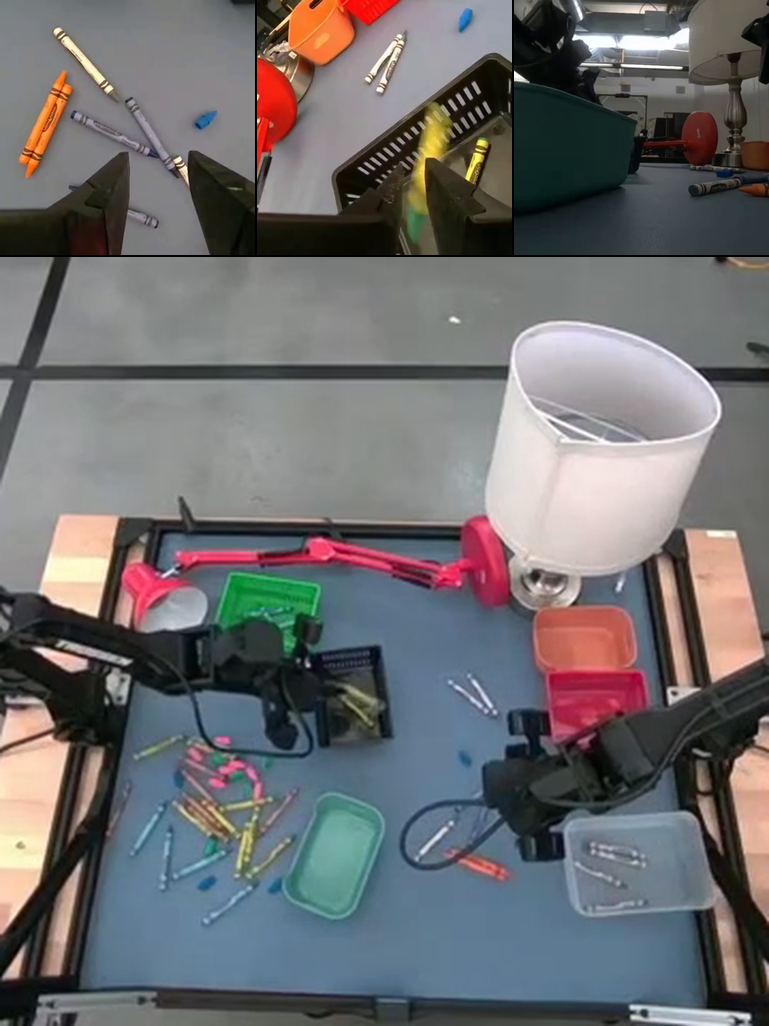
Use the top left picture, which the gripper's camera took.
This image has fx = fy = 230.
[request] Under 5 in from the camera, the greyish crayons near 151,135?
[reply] No
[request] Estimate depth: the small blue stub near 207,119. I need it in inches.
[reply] 8.8
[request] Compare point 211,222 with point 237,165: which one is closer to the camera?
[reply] point 211,222
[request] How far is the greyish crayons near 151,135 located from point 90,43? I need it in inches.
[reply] 4.2
